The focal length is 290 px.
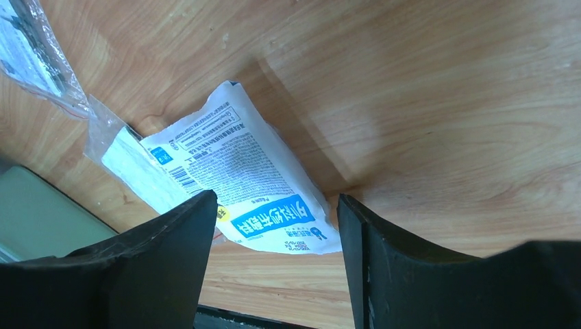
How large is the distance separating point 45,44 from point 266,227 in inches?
6.61

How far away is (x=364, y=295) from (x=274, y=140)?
0.073 metres

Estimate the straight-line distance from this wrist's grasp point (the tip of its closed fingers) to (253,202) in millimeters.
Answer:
19

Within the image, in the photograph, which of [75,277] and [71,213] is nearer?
[75,277]

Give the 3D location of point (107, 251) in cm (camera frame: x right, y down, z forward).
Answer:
(-4.5, 2.2, 7.2)

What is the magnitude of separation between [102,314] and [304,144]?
0.333 feet

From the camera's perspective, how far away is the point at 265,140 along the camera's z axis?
0.133 meters

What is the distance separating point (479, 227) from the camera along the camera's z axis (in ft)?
0.419

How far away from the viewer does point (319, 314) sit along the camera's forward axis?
0.267 m

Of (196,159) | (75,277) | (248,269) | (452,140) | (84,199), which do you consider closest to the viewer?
(75,277)

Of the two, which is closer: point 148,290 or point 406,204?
point 148,290

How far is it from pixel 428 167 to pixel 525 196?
0.035m

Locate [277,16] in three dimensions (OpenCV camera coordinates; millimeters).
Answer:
(-4, -53, 107)

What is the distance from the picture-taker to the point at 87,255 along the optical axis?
0.069 m

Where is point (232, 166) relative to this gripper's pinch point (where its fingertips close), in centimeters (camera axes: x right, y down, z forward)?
(-2.2, -1.6, 0.1)

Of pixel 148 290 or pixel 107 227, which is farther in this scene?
pixel 107 227

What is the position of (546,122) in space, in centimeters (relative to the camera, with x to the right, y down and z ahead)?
(8.1, -1.3, 9.1)

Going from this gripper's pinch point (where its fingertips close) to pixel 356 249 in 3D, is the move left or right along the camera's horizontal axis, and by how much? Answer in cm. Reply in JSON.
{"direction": "right", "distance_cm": 3.1}

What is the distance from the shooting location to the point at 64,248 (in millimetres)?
346

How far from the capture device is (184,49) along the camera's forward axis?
13.5 cm

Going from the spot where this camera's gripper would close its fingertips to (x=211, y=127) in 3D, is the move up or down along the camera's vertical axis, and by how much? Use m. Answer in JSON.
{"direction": "up", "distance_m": 0.034}

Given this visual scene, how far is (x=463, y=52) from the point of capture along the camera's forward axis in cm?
8.9

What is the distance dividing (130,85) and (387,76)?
144 millimetres

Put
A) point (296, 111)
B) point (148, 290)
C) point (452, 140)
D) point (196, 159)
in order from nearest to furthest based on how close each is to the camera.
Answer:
point (148, 290), point (452, 140), point (296, 111), point (196, 159)

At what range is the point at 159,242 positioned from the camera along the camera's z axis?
0.085m

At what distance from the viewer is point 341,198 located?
13.4cm

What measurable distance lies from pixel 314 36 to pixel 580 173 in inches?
3.97
